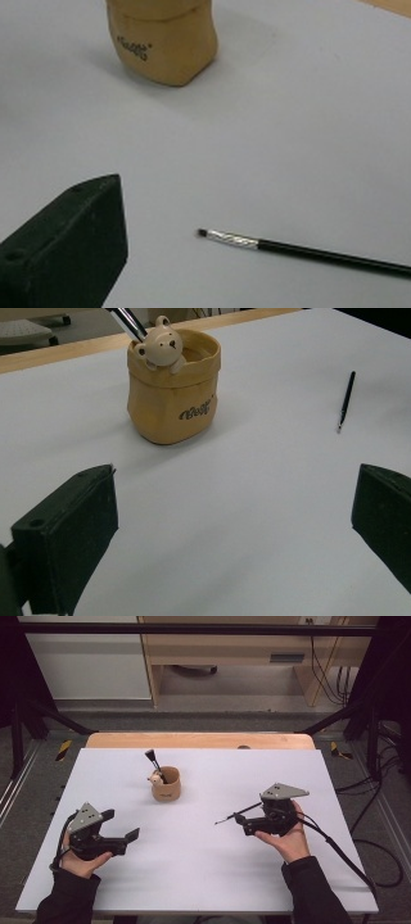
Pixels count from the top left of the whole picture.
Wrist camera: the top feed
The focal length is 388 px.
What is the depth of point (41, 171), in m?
0.256
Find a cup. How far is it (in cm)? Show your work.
Location: (159, 22)
Opposite edges: (109, 25), (210, 13)
Size in pixels = sqrt((210 - 109)^2 + (25 - 13)^2) = 102 px
Actual size ≈ 7.5 cm
Depth = focal length * actual size / size in pixels = 388 * 7.5 / 102 = 28.5 cm
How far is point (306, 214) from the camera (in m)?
0.228
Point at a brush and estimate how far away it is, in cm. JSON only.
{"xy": [333, 255], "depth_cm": 20.8}
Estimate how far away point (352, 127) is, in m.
0.272
